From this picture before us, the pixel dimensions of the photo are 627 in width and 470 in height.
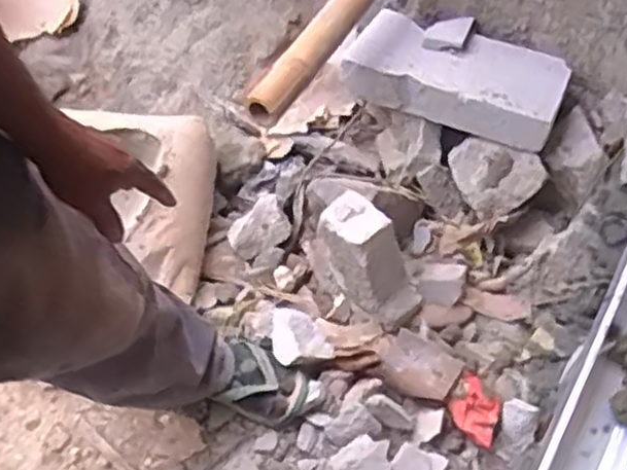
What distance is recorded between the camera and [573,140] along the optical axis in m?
1.275

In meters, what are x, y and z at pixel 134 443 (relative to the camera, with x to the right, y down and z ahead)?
(-0.275, 0.323, 1.180)

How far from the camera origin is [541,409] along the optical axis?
1109mm

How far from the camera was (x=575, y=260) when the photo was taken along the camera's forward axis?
1.195 metres

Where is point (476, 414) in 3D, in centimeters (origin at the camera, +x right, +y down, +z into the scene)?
(24.7, 27.4, 113.1)

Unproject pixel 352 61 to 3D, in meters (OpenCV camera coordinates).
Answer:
(0.070, -0.305, 1.339)

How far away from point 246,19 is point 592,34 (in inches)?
24.81

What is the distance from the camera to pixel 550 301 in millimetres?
1230

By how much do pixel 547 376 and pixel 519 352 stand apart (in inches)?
2.43

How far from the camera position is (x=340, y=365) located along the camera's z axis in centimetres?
119.0

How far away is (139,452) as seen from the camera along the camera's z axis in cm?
117.1

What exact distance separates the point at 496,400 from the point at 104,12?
112.2 cm

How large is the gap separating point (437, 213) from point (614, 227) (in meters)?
0.304

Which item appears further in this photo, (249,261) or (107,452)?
(249,261)

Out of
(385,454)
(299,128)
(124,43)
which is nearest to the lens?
(385,454)

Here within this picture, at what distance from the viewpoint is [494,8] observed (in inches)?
52.56

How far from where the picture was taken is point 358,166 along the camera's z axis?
1385mm

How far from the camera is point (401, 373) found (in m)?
1.169

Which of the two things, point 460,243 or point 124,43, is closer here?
point 460,243

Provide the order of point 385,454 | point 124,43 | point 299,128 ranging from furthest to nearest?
point 124,43 > point 299,128 > point 385,454

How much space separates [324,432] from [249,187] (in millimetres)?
482

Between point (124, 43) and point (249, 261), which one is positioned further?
point (124, 43)

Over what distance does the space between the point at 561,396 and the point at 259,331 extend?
19.13 inches
